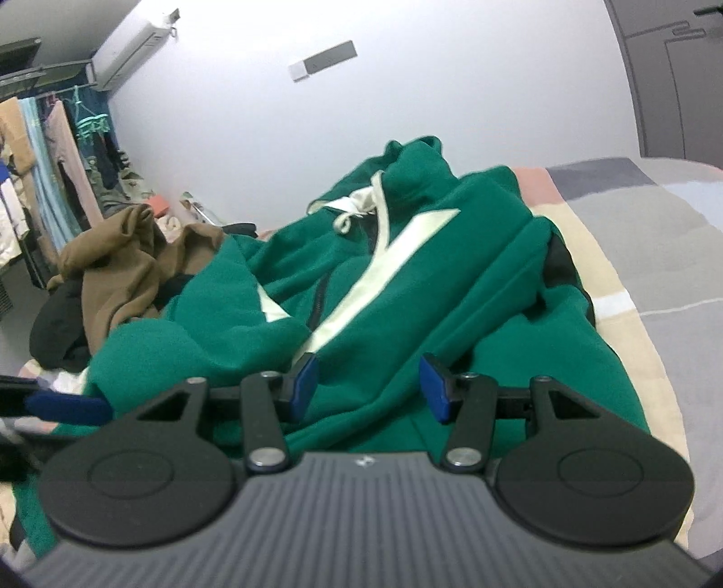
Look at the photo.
Camera distance of the brown garment at pixel column 122, row 272? Report lengths in m. Just the number.
=> 0.532
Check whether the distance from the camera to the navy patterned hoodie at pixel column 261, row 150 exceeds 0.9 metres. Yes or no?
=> Not in view
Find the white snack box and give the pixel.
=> Not in view
Depth to the spot at column 626, row 114, please. Report lengths in m. Just the number.
=> 1.052
depth from camera for the patchwork bedspread at pixel column 655, row 253
Report lengths in m. Just the number.
=> 0.234
